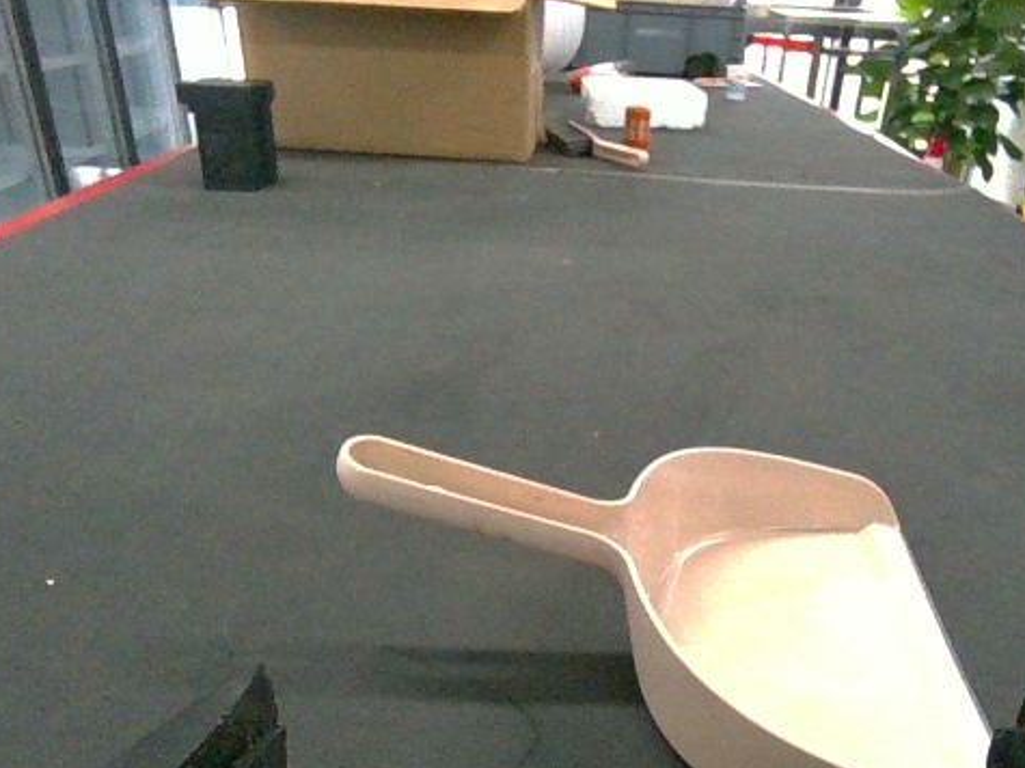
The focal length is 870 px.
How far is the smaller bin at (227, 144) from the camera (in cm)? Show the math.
True size ≈ 14.7 cm
Edges: (224, 81), (230, 189)
Size in the image = √((230 − 224)² + (189 − 81)²) = 108 px
Distance = focal length × true size ÷ size in the image = 870 × 14.7 ÷ 108 = 118.4 cm
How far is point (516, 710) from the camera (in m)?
0.36
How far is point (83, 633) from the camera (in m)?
0.39
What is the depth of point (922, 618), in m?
0.42
